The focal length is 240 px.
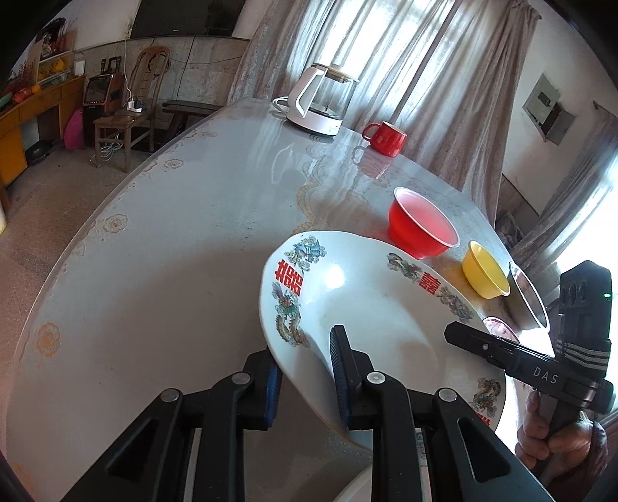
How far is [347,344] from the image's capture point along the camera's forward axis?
99 millimetres

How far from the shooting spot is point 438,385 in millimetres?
147

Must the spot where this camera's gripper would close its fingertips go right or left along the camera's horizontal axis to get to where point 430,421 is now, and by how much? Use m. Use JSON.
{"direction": "right", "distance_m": 0.042}

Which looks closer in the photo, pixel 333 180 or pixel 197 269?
pixel 197 269

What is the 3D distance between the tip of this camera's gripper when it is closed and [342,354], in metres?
0.042

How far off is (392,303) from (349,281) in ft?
0.147

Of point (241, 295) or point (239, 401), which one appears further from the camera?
point (241, 295)

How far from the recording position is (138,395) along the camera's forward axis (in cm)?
9.9

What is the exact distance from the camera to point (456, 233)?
0.930 ft

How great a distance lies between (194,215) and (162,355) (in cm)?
13.2

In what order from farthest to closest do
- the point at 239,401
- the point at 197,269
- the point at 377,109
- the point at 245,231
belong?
the point at 377,109
the point at 245,231
the point at 197,269
the point at 239,401

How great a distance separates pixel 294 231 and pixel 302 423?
0.576ft

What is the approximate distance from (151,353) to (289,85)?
178.2 cm

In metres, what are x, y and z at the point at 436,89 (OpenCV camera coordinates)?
(0.933, -1.295, 1.148)

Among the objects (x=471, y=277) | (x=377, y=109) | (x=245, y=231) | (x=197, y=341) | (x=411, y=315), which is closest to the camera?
(x=197, y=341)

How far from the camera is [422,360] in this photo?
6.43 inches

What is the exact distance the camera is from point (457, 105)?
1167 millimetres

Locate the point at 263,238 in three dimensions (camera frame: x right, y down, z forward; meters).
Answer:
(-0.040, -0.028, 0.216)

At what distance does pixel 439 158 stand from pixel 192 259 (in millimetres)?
1878

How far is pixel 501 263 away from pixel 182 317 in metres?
0.709

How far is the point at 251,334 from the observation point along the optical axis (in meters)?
0.155

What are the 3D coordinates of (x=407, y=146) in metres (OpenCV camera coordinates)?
(0.775, -0.938, 1.534)

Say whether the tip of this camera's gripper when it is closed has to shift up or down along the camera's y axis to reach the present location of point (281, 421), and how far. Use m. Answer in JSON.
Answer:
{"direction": "down", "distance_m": 0.059}

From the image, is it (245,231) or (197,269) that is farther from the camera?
(245,231)

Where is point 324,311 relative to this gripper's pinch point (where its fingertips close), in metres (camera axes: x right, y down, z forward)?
(0.012, -0.005, 0.032)

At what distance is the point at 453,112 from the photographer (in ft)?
3.980

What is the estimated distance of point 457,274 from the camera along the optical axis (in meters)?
0.325
